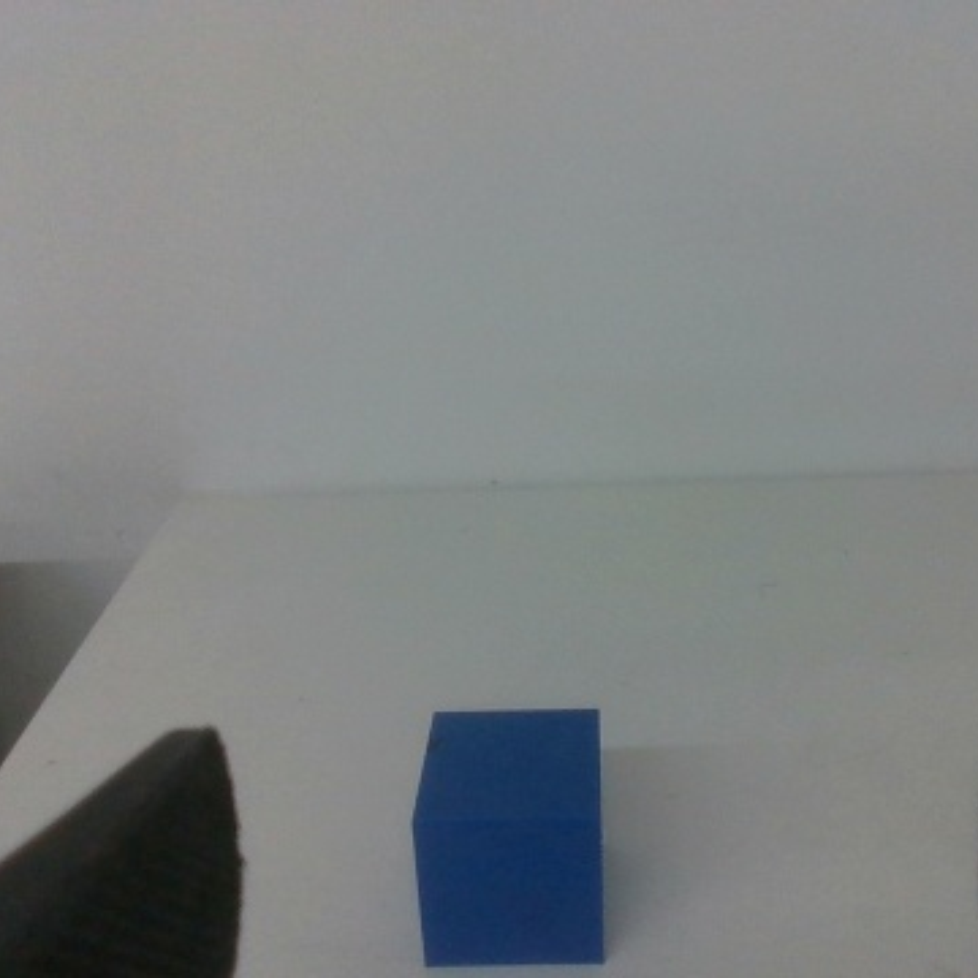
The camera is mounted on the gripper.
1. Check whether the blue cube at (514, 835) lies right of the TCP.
No.
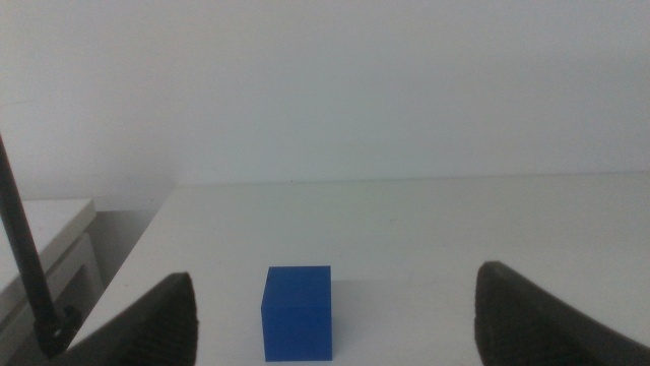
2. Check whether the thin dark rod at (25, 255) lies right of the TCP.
No.
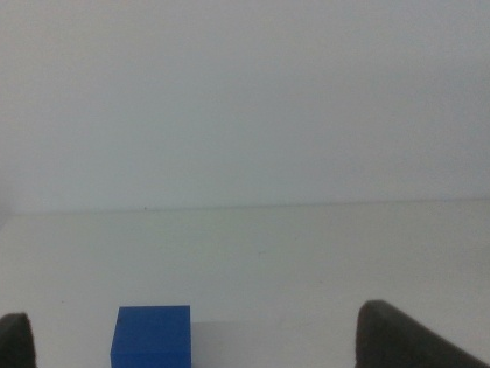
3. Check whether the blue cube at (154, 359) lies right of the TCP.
No.
